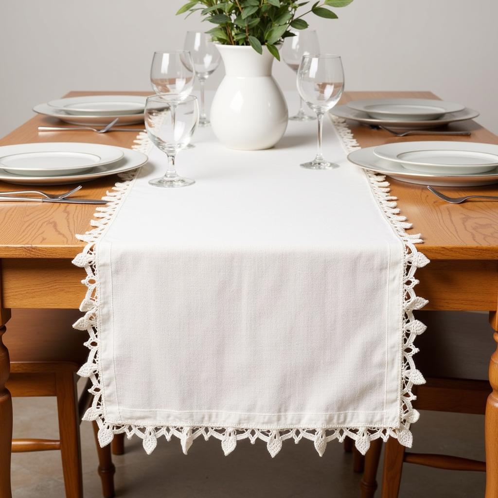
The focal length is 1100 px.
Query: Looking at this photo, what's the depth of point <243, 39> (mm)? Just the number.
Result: 1855
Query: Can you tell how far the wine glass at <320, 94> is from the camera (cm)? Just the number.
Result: 174.8
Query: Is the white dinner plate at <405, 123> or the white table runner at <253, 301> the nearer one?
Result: white table runner
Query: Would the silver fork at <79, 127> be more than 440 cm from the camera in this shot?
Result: No.
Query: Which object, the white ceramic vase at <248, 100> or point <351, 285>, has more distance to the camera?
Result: white ceramic vase at <248, 100>
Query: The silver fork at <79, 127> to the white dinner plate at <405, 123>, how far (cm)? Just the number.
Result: 61.6
